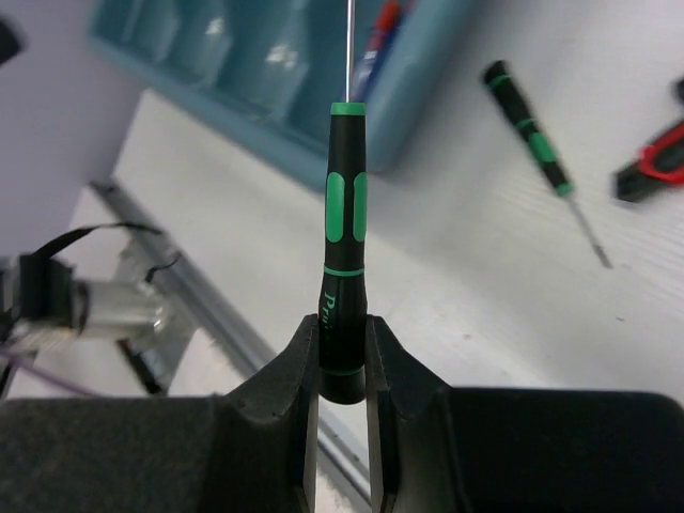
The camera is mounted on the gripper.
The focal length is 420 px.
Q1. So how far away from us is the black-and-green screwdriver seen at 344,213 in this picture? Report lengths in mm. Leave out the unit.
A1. 125

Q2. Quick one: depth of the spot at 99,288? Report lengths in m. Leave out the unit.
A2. 0.444

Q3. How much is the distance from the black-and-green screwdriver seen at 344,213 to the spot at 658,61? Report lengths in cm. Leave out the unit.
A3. 22.1

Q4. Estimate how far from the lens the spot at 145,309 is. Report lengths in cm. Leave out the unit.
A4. 47.4

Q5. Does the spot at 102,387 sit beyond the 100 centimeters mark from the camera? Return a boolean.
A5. false

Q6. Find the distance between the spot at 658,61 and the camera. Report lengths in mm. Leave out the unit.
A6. 227

